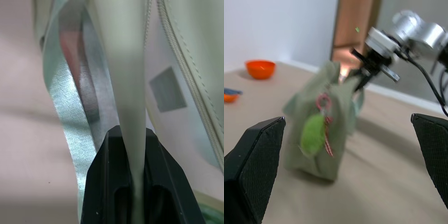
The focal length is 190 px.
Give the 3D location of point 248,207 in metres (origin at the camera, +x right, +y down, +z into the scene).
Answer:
(-0.029, 0.032, 0.061)

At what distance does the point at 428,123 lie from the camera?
8.6 cm

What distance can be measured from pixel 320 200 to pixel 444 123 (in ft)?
0.819

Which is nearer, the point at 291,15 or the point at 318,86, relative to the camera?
the point at 318,86

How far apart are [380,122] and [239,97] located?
0.405 m

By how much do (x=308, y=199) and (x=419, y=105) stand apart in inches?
21.93

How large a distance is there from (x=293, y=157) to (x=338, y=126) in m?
0.089

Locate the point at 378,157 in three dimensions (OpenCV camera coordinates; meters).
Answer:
(0.090, 0.094, 0.387)

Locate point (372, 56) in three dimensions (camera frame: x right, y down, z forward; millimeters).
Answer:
(70, -106, 354)

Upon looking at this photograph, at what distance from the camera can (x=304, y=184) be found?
30.0cm

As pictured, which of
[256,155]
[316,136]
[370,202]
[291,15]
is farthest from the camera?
[291,15]

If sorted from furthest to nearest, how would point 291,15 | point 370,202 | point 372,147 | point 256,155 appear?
1. point 291,15
2. point 372,147
3. point 370,202
4. point 256,155

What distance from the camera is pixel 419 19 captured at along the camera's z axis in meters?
0.337

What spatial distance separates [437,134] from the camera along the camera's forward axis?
3.11 inches

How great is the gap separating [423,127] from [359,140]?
0.340m

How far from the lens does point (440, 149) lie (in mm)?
78

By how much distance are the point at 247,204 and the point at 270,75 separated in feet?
2.219

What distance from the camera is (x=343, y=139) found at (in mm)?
270

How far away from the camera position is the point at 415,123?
0.101 m

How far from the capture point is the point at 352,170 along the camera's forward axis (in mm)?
344

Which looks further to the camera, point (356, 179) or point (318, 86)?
point (356, 179)

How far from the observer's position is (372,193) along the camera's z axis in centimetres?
30.7

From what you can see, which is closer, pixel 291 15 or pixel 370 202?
pixel 370 202
